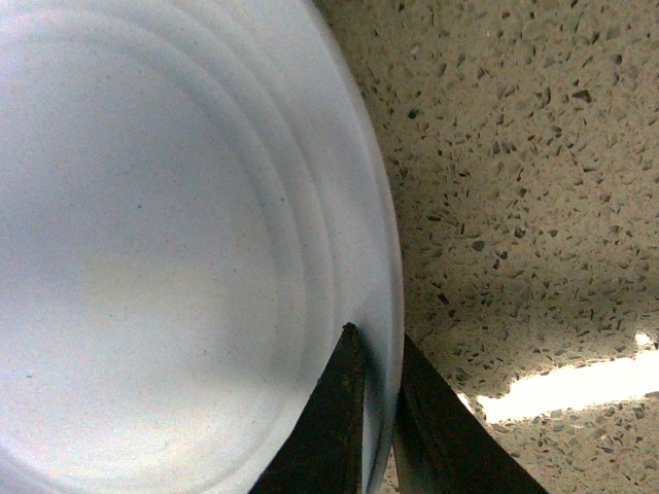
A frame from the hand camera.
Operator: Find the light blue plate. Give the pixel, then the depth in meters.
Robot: (154, 237), 0.116 m
